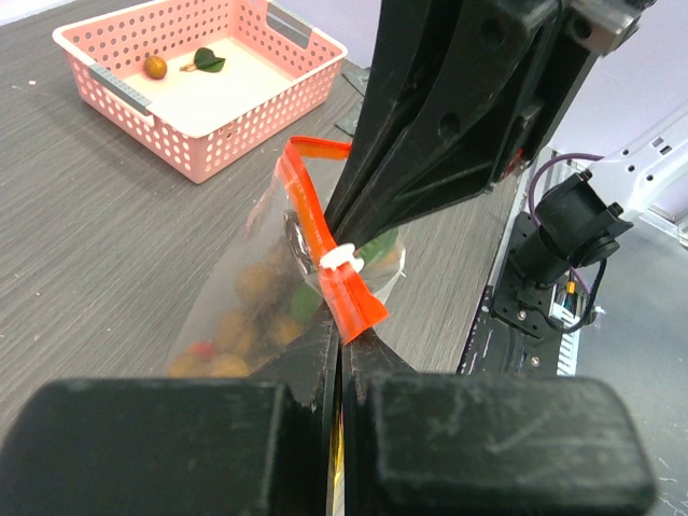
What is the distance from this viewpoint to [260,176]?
520 millimetres

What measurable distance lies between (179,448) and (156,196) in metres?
0.48

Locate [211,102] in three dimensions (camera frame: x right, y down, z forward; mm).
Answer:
(-179, -209, 567)

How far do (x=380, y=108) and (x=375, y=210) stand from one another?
0.04m

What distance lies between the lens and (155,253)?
1.382 ft

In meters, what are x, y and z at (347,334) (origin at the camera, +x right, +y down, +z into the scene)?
(0.001, 0.020, 0.109)

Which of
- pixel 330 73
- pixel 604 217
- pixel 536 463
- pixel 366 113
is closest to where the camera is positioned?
pixel 536 463

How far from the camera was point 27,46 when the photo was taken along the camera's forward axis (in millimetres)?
534

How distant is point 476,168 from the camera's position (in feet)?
0.56

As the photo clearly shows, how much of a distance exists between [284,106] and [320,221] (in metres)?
0.41

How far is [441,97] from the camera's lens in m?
0.14

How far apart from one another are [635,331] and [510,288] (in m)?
0.19

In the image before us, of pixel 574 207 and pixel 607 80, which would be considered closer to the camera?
pixel 574 207

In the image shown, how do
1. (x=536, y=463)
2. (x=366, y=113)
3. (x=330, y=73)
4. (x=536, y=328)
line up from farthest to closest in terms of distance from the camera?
(x=330, y=73) > (x=536, y=328) > (x=366, y=113) > (x=536, y=463)

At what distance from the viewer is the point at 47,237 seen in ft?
1.31

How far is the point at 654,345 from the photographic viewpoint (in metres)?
0.55

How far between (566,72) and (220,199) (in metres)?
0.41

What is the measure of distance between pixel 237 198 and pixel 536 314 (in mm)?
385

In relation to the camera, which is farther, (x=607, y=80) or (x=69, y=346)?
(x=607, y=80)

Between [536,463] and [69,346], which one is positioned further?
[69,346]

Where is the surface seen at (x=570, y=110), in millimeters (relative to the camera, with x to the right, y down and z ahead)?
(372, -243, 690)

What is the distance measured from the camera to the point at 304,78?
52.4cm

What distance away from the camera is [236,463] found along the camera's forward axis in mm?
30
